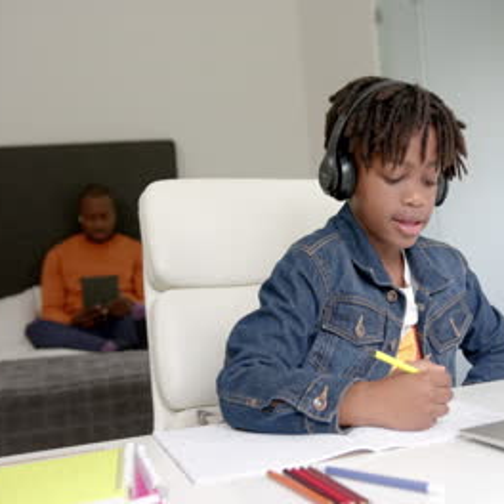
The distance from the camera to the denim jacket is 1.80 m.
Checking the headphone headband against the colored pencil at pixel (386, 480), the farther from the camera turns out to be the headphone headband.
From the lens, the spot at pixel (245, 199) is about 2.09 m away.
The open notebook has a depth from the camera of 1.44 m.
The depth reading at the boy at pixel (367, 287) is 1.84 m.
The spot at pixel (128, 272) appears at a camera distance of 4.78 m.
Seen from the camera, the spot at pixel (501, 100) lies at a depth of 3.77 m.
